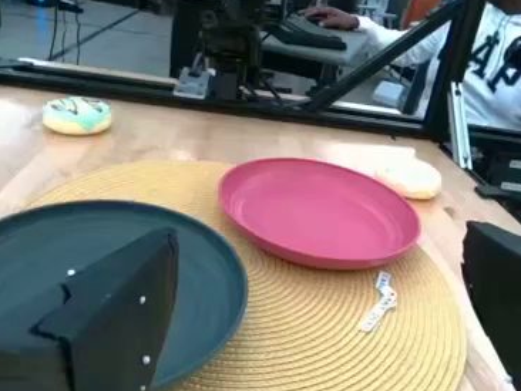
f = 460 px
**Question:** how to center the jaws on the black plate at column 19, row 255? left or right, up or down, how much
Answer in meters. Round it. Just the number. Count right and down as positive.
**Answer:** [-0.19, 0.12]

**Question:** Is the red plate at column 322, row 215 inside 0.2 m of the manipulator's finger tips? Write 1 for yes and 0 for no.
**Answer:** 0

**Question:** What's the distance from my viewpoint to the black plate at column 19, row 255 (meters)? Round it. Just the number.
**Answer:** 0.33

